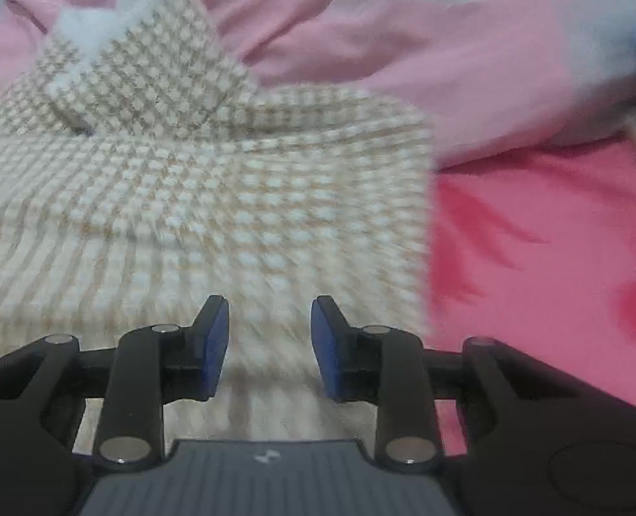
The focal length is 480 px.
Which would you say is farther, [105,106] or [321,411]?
[105,106]

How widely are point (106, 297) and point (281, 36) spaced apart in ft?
0.714

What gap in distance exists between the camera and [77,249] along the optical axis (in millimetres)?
219

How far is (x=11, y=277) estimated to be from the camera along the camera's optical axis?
19.9cm

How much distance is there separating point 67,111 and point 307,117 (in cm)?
17.1

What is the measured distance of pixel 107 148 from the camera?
0.276 meters

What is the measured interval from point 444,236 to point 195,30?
0.678ft

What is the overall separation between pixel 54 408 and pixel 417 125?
0.272m

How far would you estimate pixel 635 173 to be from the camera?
31.6 centimetres

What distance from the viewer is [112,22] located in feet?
1.034

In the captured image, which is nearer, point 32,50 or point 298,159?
point 298,159

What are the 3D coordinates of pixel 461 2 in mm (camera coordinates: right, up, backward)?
(109, 180, -305)

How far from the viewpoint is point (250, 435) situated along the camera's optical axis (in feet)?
0.583

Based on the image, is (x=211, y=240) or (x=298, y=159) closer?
(x=211, y=240)

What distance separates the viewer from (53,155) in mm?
271

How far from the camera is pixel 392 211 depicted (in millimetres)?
254

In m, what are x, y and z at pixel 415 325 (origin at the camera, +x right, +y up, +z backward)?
(0.043, -0.030, -0.209)
